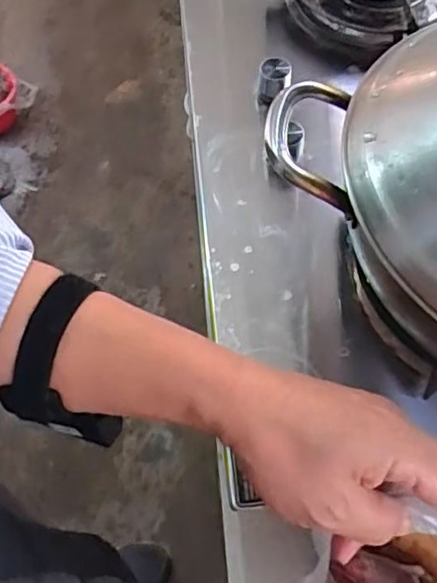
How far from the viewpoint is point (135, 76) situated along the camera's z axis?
167.5 centimetres

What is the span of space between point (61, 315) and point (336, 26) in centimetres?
53.0

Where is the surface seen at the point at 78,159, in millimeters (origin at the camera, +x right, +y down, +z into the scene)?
(-412, -387, 1719)

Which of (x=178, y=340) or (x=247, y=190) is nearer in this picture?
(x=178, y=340)

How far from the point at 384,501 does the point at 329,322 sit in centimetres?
24.4

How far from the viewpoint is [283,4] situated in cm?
71.0

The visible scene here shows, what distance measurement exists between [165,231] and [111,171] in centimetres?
24.1

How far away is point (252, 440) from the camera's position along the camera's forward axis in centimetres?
30.6

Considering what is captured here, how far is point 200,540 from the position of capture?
4.187 ft

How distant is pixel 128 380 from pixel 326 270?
29.4 centimetres

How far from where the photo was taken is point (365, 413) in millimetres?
312

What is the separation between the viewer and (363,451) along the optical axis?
0.299m

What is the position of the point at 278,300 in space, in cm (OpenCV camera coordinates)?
(5.5, 0.6, 55.6)

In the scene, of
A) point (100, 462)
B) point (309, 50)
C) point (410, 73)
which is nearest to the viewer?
point (410, 73)

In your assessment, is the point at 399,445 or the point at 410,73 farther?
the point at 410,73

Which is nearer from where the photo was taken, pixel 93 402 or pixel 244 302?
pixel 93 402

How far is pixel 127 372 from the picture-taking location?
1.040 feet

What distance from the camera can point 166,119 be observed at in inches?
64.82

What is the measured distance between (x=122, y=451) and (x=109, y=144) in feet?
2.831

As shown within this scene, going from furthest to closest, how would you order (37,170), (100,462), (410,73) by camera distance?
(37,170) > (100,462) > (410,73)

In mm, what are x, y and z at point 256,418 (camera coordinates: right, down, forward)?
(18, 61, 306)

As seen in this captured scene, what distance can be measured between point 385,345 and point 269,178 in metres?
0.201

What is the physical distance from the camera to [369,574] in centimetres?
47.8
